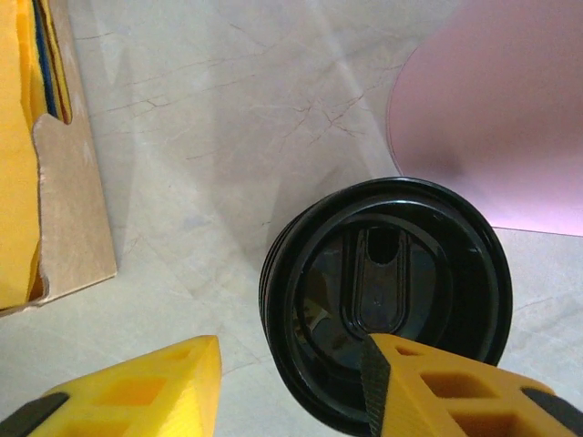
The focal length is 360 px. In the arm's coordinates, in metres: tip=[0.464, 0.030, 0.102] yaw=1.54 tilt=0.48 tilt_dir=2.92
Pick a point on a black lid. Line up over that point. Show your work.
Black lid: pixel (393, 255)
Where the gripper would land: (285, 328)
Gap right in the image ≈ 0.043 m
Gap up in the image ≈ 0.021 m
Image right, in the arm's axes = (cos(yaw), sin(yaw)) = (cos(1.54), sin(1.54)) = (0.031, 1.000)
Image up, in the arm's axes = (-sin(yaw), cos(yaw)) = (-1.000, 0.031)
Move = gap right · image right + gap up · image up = 0.043 · (0.031, 1.000) + 0.021 · (-1.000, 0.031) = (-0.020, 0.044) m
New position = tip + move = (0.464, 0.030) + (-0.020, 0.044) = (0.444, 0.074) m
Distance to move = √((-0.020)² + 0.044²) = 0.048 m
Lined up already (within 0.02 m)? 0.048 ≥ 0.02, so no
